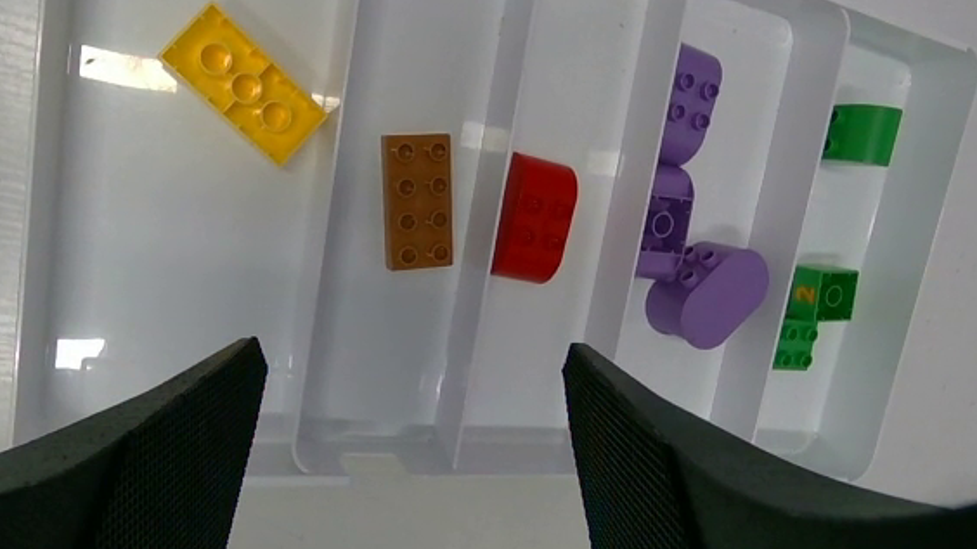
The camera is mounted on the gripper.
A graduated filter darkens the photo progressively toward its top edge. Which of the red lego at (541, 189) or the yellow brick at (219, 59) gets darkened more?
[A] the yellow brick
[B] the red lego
A

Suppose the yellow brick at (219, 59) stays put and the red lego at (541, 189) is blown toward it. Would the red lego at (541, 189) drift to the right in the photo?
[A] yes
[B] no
B

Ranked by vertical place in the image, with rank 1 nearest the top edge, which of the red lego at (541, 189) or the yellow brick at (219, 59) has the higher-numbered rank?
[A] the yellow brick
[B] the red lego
B

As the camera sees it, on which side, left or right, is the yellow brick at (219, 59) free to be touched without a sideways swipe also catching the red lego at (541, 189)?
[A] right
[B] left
B

